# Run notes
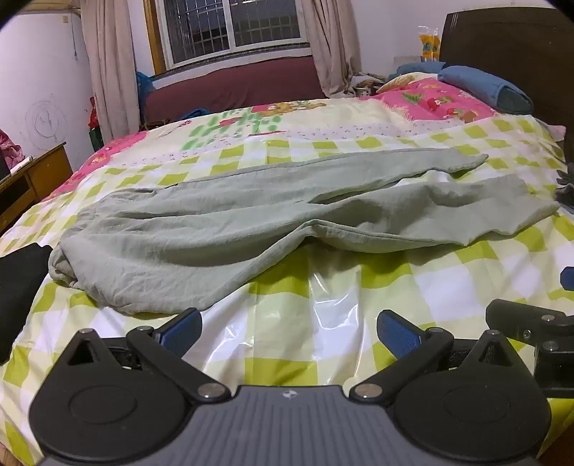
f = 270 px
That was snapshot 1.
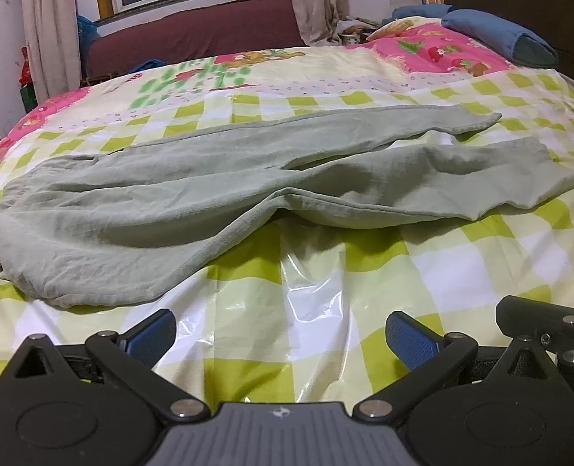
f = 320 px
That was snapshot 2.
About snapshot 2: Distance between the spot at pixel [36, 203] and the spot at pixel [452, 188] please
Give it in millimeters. 447 mm.
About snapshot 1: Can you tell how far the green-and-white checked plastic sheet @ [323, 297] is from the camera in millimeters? 219 mm.
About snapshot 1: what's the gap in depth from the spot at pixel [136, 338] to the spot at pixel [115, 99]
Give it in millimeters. 1667 mm.
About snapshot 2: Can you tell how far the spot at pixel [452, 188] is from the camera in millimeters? 293 mm.
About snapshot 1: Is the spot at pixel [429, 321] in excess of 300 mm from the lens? No.
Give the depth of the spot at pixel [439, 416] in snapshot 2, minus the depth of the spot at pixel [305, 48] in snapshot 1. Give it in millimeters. -1742 mm.
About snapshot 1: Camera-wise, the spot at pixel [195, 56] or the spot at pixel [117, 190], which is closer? The spot at pixel [117, 190].
